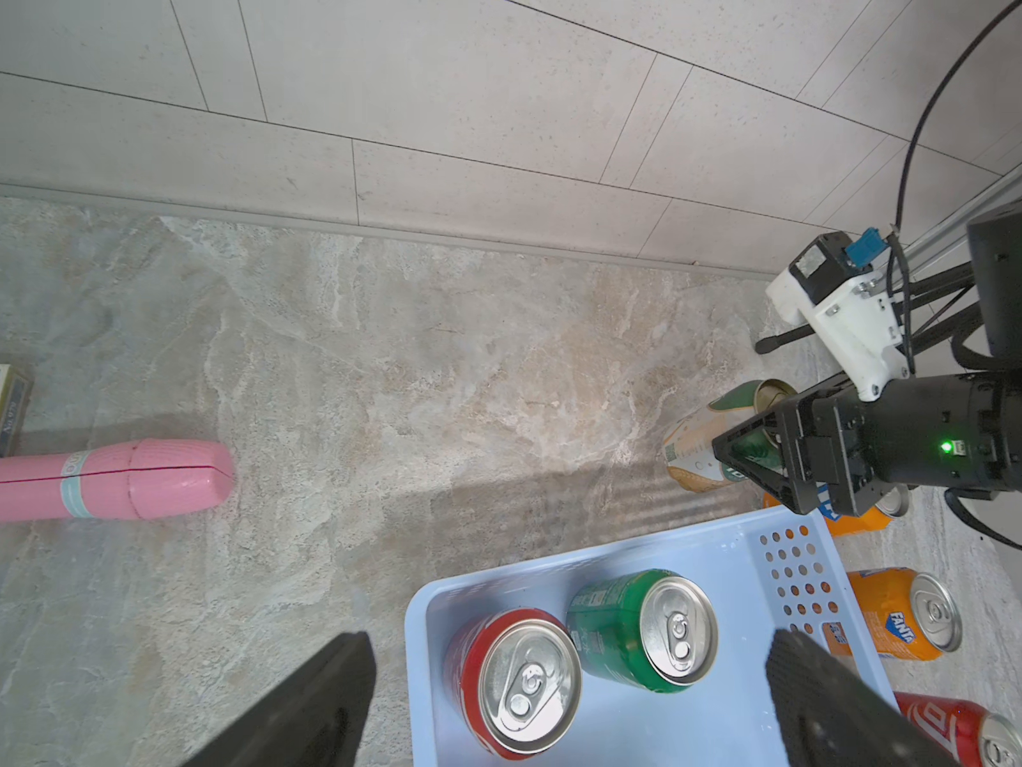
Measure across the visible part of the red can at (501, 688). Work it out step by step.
Physical span: about 6.3 cm
Opposite edges: (454, 702), (580, 666)
Span in the image = sqrt((580 - 454)^2 + (702 - 666)^2) = 131 px
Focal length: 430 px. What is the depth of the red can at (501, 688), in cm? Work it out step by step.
Depth = focal length * physical span / span in the image = 430 * 6.3 / 131 = 20.7 cm
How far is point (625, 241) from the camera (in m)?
0.52
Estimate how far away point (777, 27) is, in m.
0.34
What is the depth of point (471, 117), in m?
0.36
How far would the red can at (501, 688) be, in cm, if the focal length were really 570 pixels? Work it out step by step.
Depth = focal length * physical span / span in the image = 570 * 6.3 / 131 = 27.4 cm
